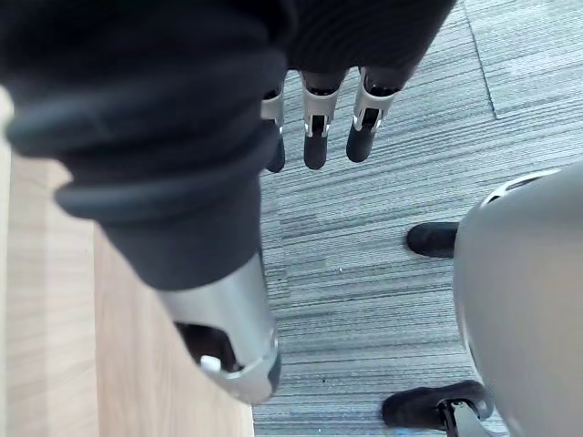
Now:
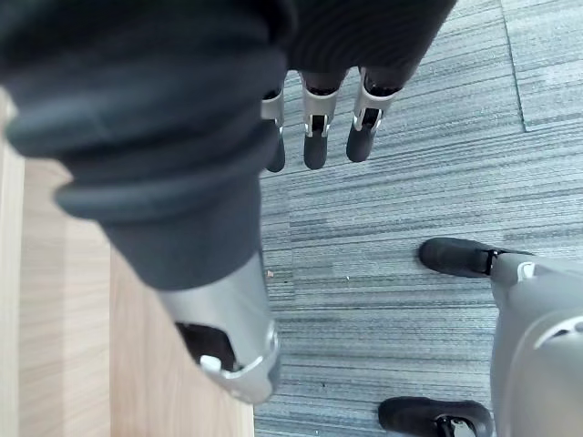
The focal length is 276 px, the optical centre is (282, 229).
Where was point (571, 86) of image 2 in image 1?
[534, 76]
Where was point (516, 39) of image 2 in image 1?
[480, 37]
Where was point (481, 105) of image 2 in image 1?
[454, 97]
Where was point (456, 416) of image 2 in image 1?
[456, 398]
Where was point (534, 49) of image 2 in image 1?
[497, 45]
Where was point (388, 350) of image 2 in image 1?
[386, 339]
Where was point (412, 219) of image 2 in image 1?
[398, 208]
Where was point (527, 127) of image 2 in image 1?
[498, 115]
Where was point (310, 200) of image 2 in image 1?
[298, 197]
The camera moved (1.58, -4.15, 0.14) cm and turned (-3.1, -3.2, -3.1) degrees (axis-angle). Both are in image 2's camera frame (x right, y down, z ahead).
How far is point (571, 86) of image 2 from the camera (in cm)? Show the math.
Match in image 1: (534, 76)
Lens distortion: too large to triangulate
Estimated depth ≈ 48.4 cm
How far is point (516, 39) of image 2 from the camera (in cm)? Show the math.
Match in image 1: (480, 37)
Lens distortion: small
Corrected for the turn = (480, 37) rotated by (3.1, 3.2, 3.1) degrees = (525, 17)
Parallax in y = 17 - 39 = -22 px
Pixels from centre = 17 - 229 = -212 px
Depth = (focal length × move down - pixels from centre × move ahead) / parallax = (276 × (-4.15) - (-212) × 0.14) / (-22) = (-1145.4 - (-29.68)) / (-22) = -1115.72 / (-22) = 50.7 cm
